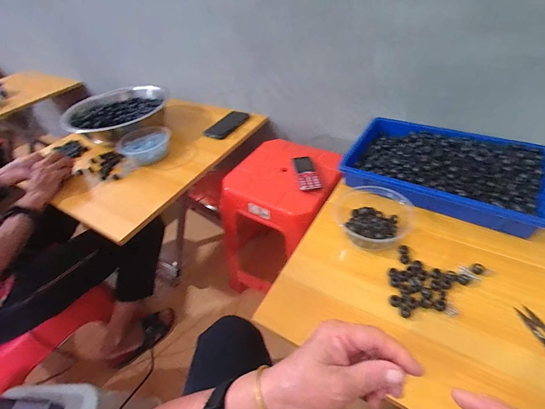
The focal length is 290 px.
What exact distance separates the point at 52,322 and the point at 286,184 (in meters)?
0.703

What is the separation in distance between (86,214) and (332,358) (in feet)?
2.631

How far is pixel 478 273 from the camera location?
46.9 centimetres

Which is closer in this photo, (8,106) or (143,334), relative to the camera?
(143,334)

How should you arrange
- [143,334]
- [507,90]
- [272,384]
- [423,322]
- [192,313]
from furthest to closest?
[192,313], [143,334], [507,90], [423,322], [272,384]

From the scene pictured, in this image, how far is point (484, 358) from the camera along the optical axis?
38.5 cm

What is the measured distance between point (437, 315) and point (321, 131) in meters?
0.604

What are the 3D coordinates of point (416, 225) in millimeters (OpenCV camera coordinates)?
(278, 40, 558)

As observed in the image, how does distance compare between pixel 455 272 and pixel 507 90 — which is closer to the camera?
pixel 455 272

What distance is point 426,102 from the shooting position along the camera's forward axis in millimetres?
687

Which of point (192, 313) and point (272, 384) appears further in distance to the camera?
point (192, 313)

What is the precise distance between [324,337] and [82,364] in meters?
0.885

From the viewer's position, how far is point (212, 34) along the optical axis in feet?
2.807

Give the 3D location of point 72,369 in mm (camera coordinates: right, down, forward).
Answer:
(-559, 461, 804)

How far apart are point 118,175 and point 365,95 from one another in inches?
28.41

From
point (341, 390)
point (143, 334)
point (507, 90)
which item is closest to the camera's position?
point (341, 390)

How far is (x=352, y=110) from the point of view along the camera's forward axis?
0.798m

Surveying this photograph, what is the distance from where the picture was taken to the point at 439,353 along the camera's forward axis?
1.308ft

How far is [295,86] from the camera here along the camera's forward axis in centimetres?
85.1

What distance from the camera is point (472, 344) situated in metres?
0.396

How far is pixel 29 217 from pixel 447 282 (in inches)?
36.62

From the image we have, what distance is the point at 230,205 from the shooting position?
790 millimetres

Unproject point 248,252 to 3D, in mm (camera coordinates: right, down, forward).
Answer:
(-100, 197, 1185)
